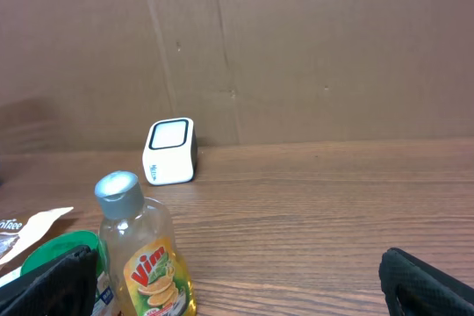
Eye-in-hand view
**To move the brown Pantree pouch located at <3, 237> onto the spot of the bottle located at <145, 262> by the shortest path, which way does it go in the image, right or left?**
right

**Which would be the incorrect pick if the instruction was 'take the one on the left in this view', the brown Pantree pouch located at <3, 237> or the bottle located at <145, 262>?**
the bottle

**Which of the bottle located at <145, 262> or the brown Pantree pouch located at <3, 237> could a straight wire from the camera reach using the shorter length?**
the bottle

